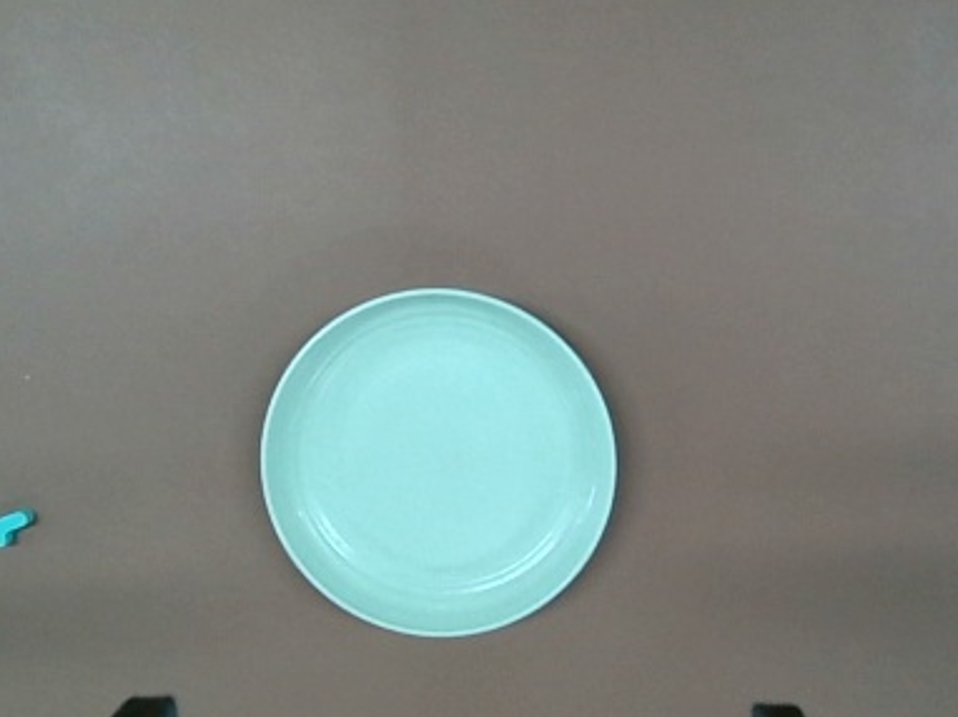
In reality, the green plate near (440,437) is 198 millimeters wide.
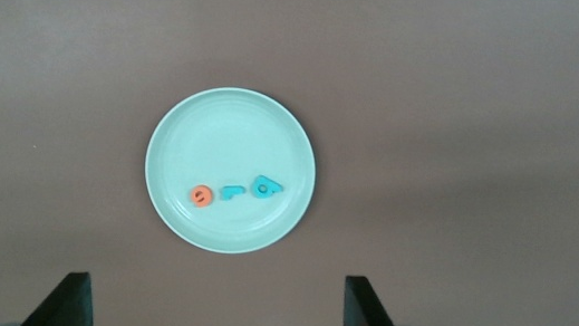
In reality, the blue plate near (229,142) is 198 millimeters wide.
